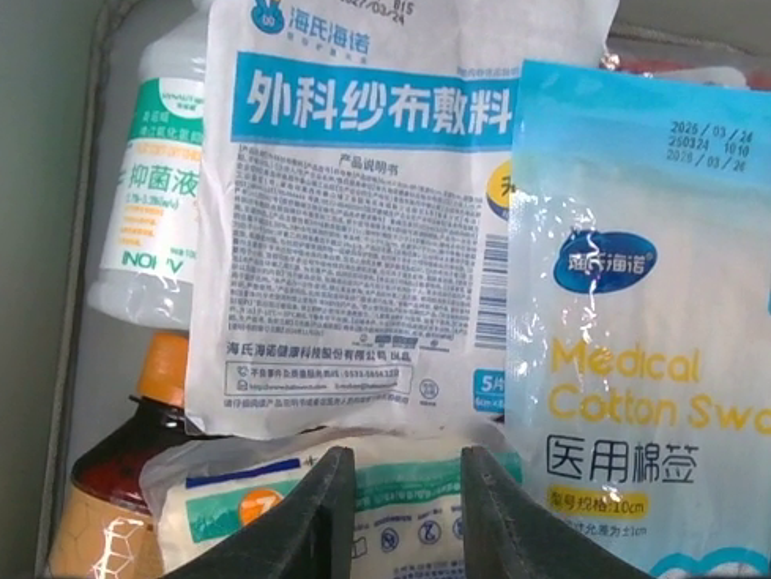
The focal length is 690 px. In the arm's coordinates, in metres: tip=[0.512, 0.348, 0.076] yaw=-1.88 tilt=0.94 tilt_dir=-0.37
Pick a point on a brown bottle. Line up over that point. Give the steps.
Brown bottle: at (108, 549)
Spot straight below the gripper: (406, 457)
Error right in the picture ≈ -0.066 m
Error up in the picture ≈ -0.021 m
Picture right, in the arm's axes = (cos(yaw), sin(yaw)) = (cos(-1.88), sin(-1.88)) = (-0.304, -0.953)
Picture up, in the arm's axes = (-sin(yaw), cos(yaw)) = (0.953, -0.304)
Move = error right × picture right + error up × picture up = -0.066 × (-0.304, -0.953) + (-0.021) × (0.953, -0.304) = (0.000, 0.069) m
Target = tip + move = (0.512, 0.348) + (0.000, 0.069) = (0.512, 0.417) m
Distance to move = √(0.000² + 0.069²) = 0.069 m
Lined up before the move (within 0.02 m)? 0.069 ≥ 0.02, so no
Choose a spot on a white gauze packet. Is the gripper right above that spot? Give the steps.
White gauze packet: at (358, 120)
Spot straight below the gripper: (406, 457)
Error right in the picture ≈ -0.011 m
Error up in the picture ≈ 0.073 m
Picture right, in the arm's axes = (cos(yaw), sin(yaw)) = (cos(-1.88), sin(-1.88)) = (-0.304, -0.953)
Picture up, in the arm's axes = (-sin(yaw), cos(yaw)) = (0.953, -0.304)
Move = error right × picture right + error up × picture up = -0.011 × (-0.304, -0.953) + 0.073 × (0.953, -0.304) = (0.073, -0.012) m
Target = tip + move = (0.512, 0.348) + (0.073, -0.012) = (0.585, 0.336) m
Distance to move = √(0.073² + (-0.012)²) = 0.074 m
Lined up (within 0.02 m)? 0.074 ≥ 0.02, so no
